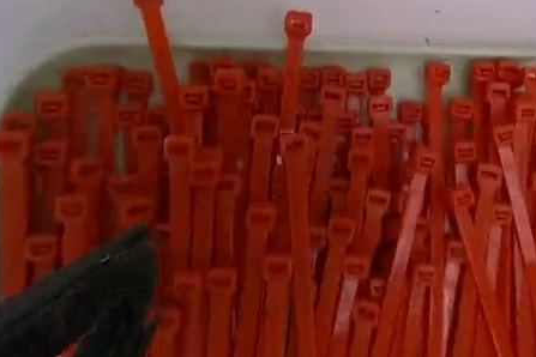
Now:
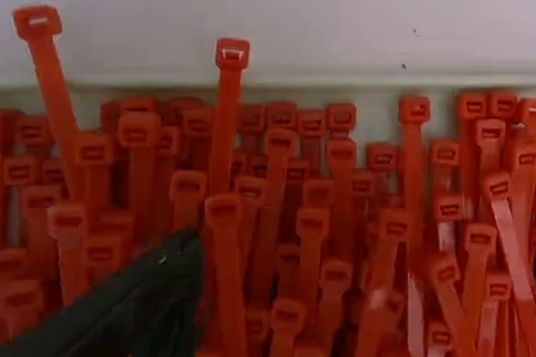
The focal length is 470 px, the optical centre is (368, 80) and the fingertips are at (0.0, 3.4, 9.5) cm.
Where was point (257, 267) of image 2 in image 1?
[315, 195]
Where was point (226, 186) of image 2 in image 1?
[293, 129]
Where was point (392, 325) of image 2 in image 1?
[420, 241]
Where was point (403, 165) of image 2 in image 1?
[428, 118]
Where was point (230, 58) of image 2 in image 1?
[297, 27]
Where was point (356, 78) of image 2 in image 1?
[392, 47]
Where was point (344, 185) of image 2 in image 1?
[382, 132]
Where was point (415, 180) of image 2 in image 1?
[438, 129]
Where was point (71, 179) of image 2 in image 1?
[173, 120]
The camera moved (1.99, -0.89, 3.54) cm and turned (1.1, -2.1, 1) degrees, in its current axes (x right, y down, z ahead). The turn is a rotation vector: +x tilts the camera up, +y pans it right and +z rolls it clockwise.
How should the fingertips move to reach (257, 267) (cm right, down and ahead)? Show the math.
Same point in image 1: (315, 195)
Lens distortion: small
With the camera's turn undone = (315, 195) rotated by (-1.1, 2.1, -1) degrees = (334, 205)
Parallax in x = 334 - 257 = 77 px
Pixels from centre = 334 - 368 = -34 px
Depth = (focal length × move right - pixels from centre × move ahead) / parallax = (470 × 1.99 - (-34) × 3.54) / 77 = (935.3 - (-120.36)) / 77 = 1055.66 / 77 = 13.7 cm
Right of the camera = (x - centre x) × depth / focal length = (257 - 368) × 13.7 / 470 = -3.2 cm
Down from the camera = (y - centre y) × depth / focal length = (267 - 80) × 13.7 / 470 = 5.5 cm
From the fingertips = (right, down, depth) - fingertips = (-3.2, 5.5, 13.7) - (0.0, 3.4, 9.5) = (-3.2, 2.1, 4.2) cm
Would the fingertips close on that exact spot? no
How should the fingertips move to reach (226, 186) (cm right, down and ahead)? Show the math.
Same point in image 1: (293, 129)
Lens distortion: small
With the camera's turn undone = (293, 129) rotated by (-1.1, 2.1, -1) degrees = (311, 139)
Parallax in x = 311 - 226 = 85 px
Pixels from centre = 311 - 368 = -57 px
Depth = (focal length × move right - pixels from centre × move ahead) / parallax = (470 × 1.99 - (-57) × 3.54) / 85 = (935.3 - (-201.78)) / 85 = 1137.08 / 85 = 13.4 cm
Right of the camera = (x - centre x) × depth / focal length = (226 - 368) × 13.4 / 470 = -4.0 cm
Down from the camera = (y - centre y) × depth / focal length = (186 - 80) × 13.4 / 470 = 3.0 cm
From the fingertips = (right, down, depth) - fingertips = (-4.0, 3.0, 13.4) - (0.0, 3.4, 9.5) = (-4.0, -0.4, 3.9) cm
Would the fingertips close on that exact spot? no
